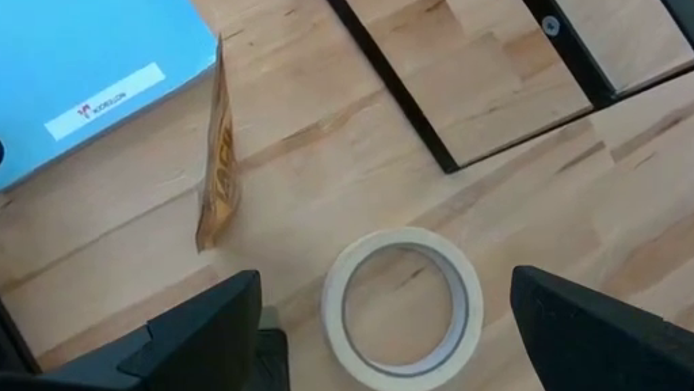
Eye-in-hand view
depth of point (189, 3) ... 275 mm
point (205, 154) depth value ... 274 mm
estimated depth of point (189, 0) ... 275 mm
